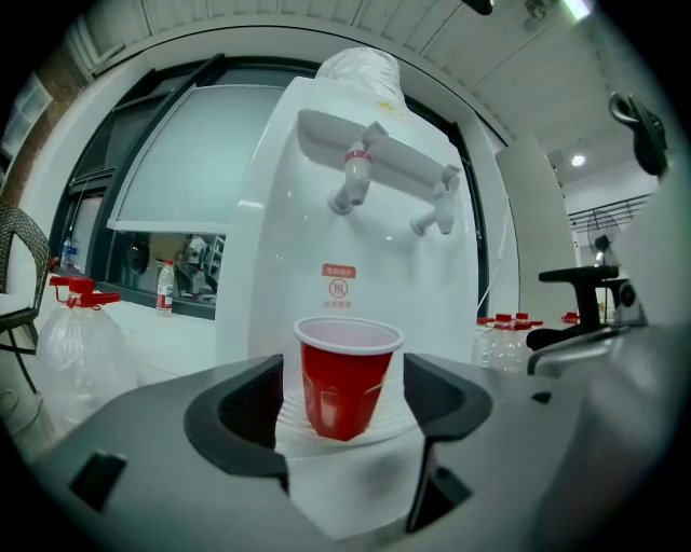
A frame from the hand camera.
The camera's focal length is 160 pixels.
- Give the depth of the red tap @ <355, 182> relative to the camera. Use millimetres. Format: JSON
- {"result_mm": 119}
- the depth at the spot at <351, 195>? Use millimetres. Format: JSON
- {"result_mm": 124}
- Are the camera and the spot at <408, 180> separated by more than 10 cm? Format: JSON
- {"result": true}
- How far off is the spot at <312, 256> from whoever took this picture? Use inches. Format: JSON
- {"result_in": 6}
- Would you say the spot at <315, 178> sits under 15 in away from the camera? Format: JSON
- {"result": true}
